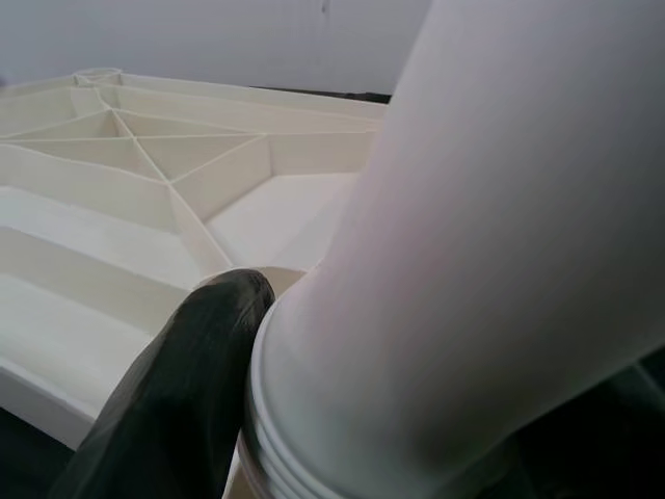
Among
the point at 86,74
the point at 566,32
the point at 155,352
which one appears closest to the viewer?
the point at 566,32

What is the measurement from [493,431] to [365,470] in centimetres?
2.0

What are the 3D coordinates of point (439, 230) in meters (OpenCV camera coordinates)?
(0.013, -0.002, 0.051)

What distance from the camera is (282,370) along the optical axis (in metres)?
0.06

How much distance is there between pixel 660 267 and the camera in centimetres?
4.5

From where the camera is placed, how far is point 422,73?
48 mm

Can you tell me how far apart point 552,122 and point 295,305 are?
0.128 feet

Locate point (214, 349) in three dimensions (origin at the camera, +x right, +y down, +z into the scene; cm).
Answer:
(-1.8, 1.6, 6.3)

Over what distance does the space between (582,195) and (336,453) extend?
1.81 inches

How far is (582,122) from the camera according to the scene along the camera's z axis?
1.69 inches

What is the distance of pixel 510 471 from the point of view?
0.06 m

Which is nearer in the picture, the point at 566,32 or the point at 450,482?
the point at 566,32

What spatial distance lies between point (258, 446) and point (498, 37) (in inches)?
2.50

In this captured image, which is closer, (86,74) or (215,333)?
(215,333)

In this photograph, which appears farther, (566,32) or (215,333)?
(215,333)

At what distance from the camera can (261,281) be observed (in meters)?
0.08

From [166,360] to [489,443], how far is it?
49 millimetres

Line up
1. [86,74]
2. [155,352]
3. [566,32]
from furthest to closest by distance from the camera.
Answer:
[86,74] → [155,352] → [566,32]

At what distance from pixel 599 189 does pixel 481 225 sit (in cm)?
1.2

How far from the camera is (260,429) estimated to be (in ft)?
0.21

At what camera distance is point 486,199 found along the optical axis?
4.8 centimetres

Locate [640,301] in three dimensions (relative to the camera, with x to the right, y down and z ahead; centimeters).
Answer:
(3.6, 0.7, 4.8)

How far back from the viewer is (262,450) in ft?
0.21
